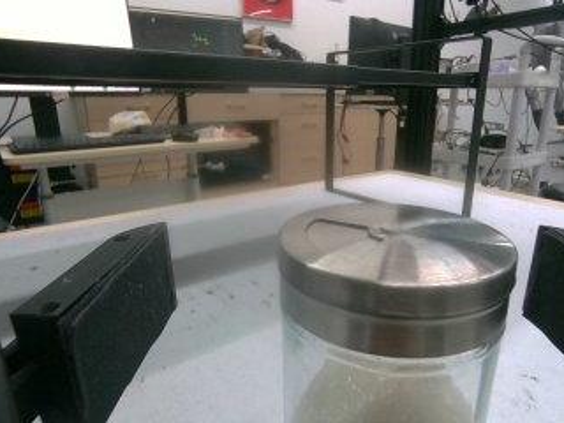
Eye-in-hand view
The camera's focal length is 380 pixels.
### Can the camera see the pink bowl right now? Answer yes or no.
No

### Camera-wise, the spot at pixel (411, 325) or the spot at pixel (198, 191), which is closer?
The spot at pixel (411, 325)

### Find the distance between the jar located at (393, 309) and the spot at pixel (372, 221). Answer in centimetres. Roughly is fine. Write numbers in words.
Three centimetres

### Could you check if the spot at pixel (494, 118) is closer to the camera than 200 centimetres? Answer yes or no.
No

